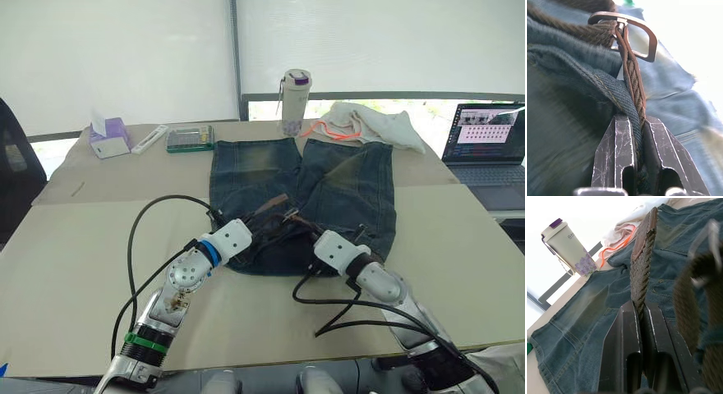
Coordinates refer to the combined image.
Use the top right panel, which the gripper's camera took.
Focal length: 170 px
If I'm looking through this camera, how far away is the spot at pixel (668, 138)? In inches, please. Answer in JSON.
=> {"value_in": 2.8}
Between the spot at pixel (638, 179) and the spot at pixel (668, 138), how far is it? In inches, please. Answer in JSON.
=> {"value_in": 0.8}
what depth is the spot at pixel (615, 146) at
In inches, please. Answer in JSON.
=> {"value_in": 2.6}
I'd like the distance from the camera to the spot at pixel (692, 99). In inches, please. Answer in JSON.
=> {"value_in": 11.3}
